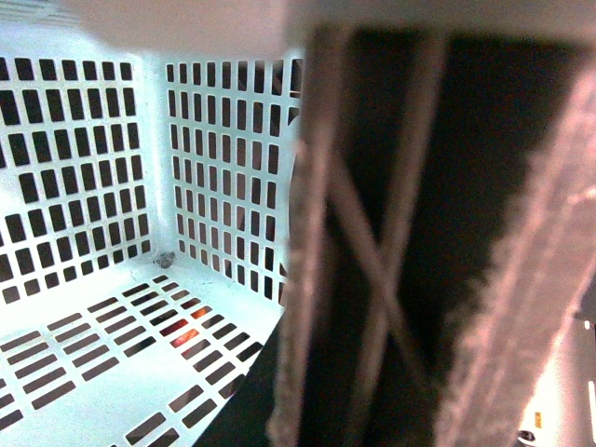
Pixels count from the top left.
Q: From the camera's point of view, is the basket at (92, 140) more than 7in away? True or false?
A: True
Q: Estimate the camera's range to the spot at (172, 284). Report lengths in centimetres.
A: 33cm or so.
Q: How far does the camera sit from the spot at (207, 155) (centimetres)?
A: 30cm or so.
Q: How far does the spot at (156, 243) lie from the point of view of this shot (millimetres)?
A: 352mm from the camera.
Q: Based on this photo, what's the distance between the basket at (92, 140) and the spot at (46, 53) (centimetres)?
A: Roughly 6cm.
